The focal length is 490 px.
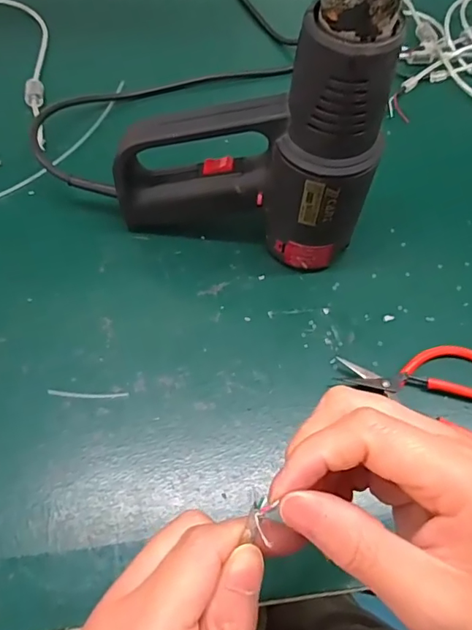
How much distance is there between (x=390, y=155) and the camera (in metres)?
0.45

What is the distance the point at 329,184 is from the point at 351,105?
5.2 centimetres

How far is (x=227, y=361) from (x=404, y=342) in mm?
131

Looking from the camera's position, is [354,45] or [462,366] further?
[462,366]

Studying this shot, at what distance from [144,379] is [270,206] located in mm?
150

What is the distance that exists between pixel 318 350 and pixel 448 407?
0.10 meters

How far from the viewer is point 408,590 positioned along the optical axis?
0.15 metres

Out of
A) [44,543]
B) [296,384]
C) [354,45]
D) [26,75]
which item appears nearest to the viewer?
[354,45]

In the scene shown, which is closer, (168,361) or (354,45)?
(354,45)

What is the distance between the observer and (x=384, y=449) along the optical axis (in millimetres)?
158

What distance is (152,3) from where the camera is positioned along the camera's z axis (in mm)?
550

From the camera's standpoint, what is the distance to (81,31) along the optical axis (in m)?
0.52

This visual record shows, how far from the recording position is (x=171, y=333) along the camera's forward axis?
0.36 m

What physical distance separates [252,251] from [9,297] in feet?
0.61

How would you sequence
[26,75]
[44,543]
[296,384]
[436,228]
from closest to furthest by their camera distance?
[44,543] → [296,384] → [436,228] → [26,75]

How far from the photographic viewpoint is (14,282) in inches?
14.59

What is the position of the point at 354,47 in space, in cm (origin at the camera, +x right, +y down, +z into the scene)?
(5.8, -13.1, 23.3)

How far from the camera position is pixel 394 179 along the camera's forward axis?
0.43m

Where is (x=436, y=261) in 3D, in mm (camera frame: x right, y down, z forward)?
(163, -44, 393)

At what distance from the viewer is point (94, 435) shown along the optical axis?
322mm

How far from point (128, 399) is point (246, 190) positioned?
0.17 metres

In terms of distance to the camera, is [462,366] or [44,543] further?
[462,366]

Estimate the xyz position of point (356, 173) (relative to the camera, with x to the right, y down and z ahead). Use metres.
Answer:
(0.074, -0.087, 0.296)
